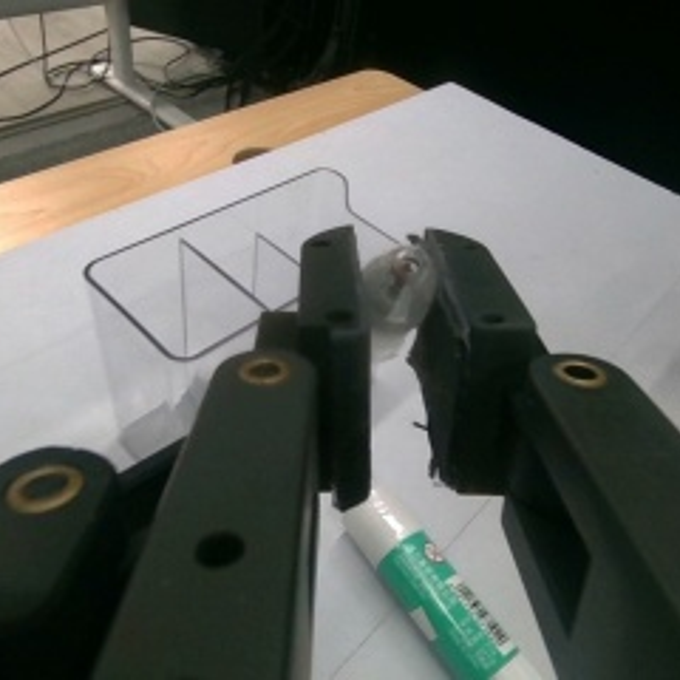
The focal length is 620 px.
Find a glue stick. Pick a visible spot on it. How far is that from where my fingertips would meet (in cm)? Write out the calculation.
Where the fingertips would meet: pixel (372, 313), depth ≈ 10.8 cm
Glue stick: pixel (477, 650), depth ≈ 22.1 cm
Ahead = object depth - fingertip depth = 22.1 - 10.8 = 11.3 cm
Right of the fingertips ≈ 4.3 cm
Down from the fingertips ≈ 11.7 cm
Distance = √(ahead² + right² + down²) = √(11.3² + 4.3² + 11.7²) = 16.8 cm
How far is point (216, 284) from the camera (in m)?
0.241
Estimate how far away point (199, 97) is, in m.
1.935
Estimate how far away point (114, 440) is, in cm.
28.7
